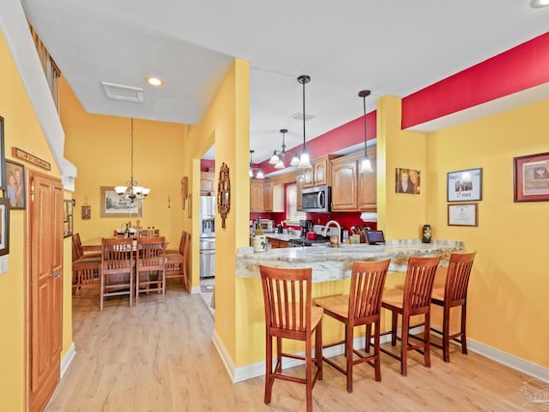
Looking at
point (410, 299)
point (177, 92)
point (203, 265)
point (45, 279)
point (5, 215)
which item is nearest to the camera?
point (5, 215)

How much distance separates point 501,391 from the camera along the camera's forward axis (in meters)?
2.31

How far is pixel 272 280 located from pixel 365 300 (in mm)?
792

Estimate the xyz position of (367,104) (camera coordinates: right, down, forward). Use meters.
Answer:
(1.17, -1.29, 3.57)

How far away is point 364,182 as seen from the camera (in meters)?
3.92

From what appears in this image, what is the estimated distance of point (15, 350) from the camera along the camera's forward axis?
1.65 meters

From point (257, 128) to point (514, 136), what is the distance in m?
3.21

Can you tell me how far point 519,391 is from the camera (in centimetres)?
232

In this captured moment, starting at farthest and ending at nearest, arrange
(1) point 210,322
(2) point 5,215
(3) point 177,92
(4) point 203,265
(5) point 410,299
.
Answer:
(4) point 203,265 > (1) point 210,322 > (3) point 177,92 > (5) point 410,299 > (2) point 5,215

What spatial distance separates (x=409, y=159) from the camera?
342 centimetres

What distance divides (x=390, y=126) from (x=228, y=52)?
204 centimetres

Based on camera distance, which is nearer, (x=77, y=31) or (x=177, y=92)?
(x=77, y=31)

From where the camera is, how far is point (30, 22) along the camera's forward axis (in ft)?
6.50

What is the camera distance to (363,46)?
2.36 m

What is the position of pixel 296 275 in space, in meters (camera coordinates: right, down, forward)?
(0.15, 0.48, 1.94)

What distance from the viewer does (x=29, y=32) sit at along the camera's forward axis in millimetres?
1822

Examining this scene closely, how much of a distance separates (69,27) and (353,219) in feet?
14.0

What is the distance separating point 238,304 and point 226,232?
27.4 inches

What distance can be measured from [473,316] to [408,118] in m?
2.30

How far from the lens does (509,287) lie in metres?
2.74

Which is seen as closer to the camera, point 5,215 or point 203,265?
point 5,215

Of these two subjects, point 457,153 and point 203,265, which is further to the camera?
point 203,265

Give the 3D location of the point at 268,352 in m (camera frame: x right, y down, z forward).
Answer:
(-0.05, 1.10, 2.08)
